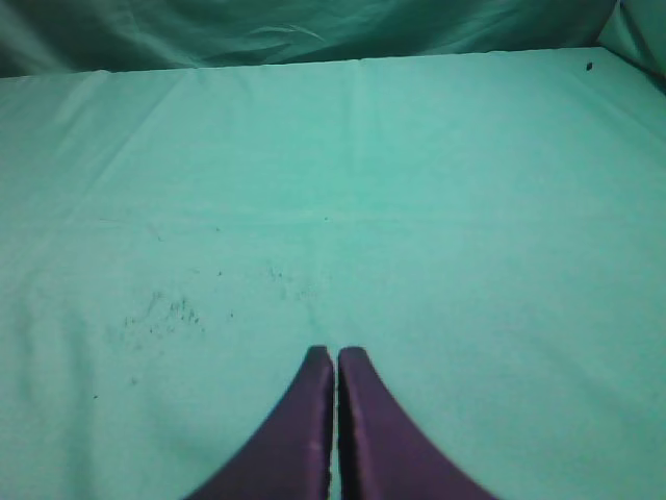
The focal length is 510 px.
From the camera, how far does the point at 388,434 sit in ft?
0.258

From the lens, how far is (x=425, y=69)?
0.612 m

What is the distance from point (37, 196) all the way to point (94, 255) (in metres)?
0.129

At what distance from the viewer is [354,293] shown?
0.327m

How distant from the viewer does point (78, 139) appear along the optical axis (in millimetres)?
554

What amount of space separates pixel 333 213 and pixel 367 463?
332 mm

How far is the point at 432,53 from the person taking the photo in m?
0.672

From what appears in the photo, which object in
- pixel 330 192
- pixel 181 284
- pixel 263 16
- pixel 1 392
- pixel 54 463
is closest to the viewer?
pixel 54 463

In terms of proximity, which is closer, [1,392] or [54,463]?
[54,463]

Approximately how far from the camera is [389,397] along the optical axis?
3.60 inches

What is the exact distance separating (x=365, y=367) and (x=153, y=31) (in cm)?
72.9

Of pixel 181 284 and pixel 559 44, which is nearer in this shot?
pixel 181 284

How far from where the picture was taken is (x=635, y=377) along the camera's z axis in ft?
0.858

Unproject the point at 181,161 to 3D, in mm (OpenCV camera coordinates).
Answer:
(-147, -67, 490)

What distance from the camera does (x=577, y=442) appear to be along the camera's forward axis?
0.780ft

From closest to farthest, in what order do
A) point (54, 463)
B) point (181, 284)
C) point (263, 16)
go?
1. point (54, 463)
2. point (181, 284)
3. point (263, 16)

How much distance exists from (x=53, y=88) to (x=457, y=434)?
0.685m

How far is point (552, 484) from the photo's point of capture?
0.224 metres

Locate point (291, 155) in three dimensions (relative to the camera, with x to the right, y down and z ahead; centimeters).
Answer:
(-4.1, -7.1, 47.9)

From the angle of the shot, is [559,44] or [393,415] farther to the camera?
[559,44]

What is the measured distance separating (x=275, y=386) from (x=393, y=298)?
0.092m

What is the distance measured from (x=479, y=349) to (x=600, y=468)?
0.078 m

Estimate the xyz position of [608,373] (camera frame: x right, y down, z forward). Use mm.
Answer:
(140, 73, 265)
